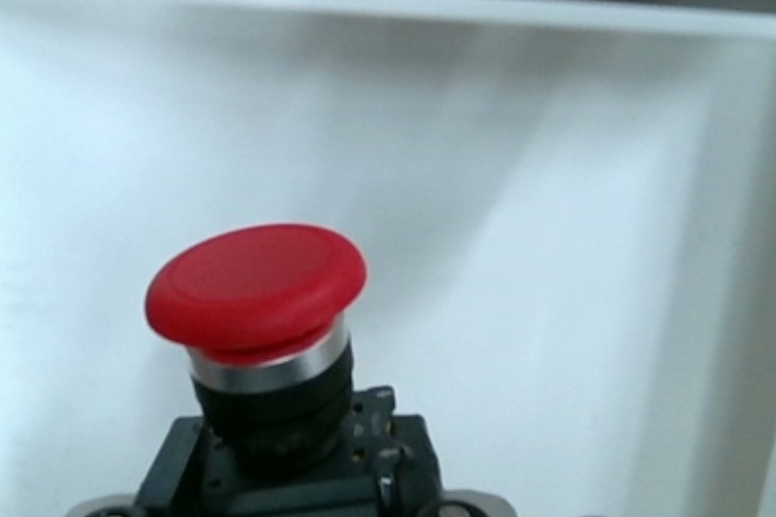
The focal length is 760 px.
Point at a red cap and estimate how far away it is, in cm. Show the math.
Position in the image: (254, 293)
Opposite edges: (148, 322), (365, 267)
Size in pixels = √((365 - 148)² + (322 - 267)²) = 224 px
Actual size ≈ 3.9 cm
Distance from the camera = focal length · actual size / size in pixels = 760 · 3.9 / 224 = 13.2 cm
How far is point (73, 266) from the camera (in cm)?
20.8
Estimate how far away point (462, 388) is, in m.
0.23
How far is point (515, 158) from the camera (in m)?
0.21
